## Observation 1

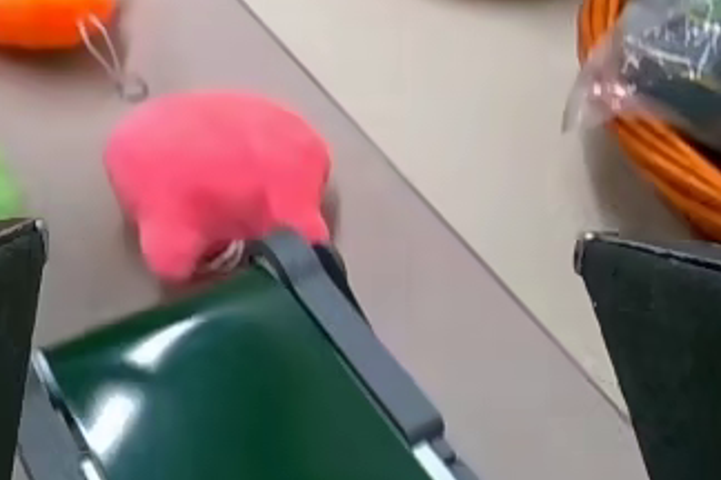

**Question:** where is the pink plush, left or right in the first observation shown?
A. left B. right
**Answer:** A. left

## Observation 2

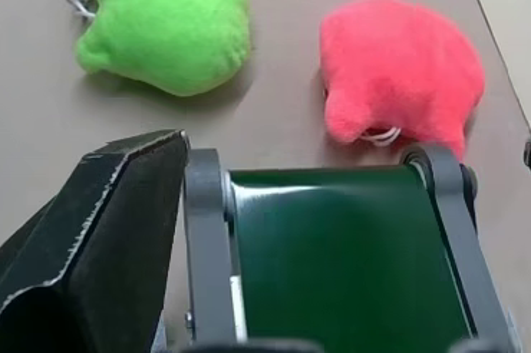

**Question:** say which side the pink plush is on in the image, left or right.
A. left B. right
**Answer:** B. right

